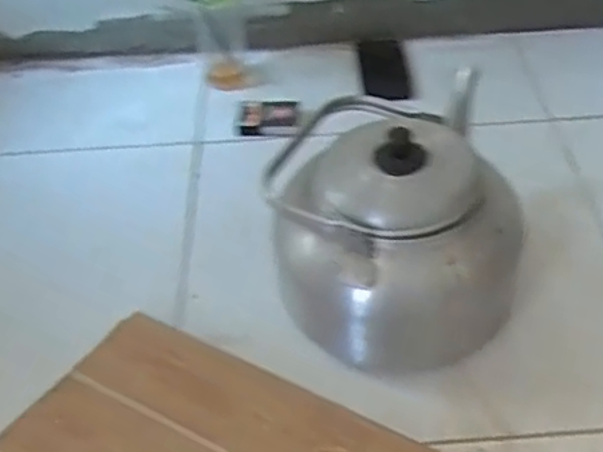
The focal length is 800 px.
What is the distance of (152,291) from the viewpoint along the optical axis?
64.00 inches

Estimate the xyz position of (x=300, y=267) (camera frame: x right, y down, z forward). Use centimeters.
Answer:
(0.0, 4.2, 81.2)

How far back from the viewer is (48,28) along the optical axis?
1284mm

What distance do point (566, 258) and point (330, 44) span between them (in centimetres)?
58.0

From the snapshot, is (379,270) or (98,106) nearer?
(379,270)

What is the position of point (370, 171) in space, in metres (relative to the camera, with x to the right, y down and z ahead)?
(0.068, -0.054, 0.779)

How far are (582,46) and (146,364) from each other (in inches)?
34.25

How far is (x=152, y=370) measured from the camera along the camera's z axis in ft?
2.58

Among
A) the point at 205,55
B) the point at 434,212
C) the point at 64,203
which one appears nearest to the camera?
the point at 434,212

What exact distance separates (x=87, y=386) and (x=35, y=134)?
2.408ft

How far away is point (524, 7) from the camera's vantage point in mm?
1295

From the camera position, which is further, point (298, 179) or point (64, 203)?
point (64, 203)

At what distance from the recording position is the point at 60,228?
144.0cm

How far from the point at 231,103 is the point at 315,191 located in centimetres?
42.1

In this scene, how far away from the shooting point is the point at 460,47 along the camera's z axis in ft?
4.17

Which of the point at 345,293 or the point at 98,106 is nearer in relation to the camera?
the point at 345,293

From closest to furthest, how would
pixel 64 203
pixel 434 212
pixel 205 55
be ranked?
pixel 434 212
pixel 205 55
pixel 64 203

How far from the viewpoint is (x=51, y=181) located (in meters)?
1.34

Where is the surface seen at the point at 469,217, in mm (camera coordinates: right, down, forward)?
(159, -8, 754)

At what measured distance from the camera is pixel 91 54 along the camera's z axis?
53.26 inches

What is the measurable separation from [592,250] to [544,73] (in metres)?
0.38

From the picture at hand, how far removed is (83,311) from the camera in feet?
5.12

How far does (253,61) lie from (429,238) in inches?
24.88
